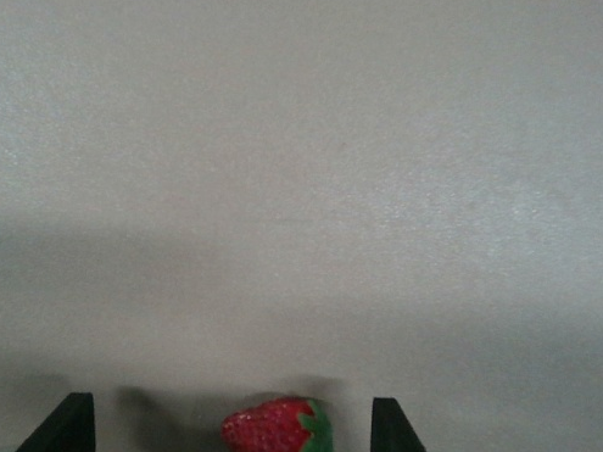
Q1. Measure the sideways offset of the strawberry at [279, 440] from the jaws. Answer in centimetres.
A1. 1.5 centimetres right

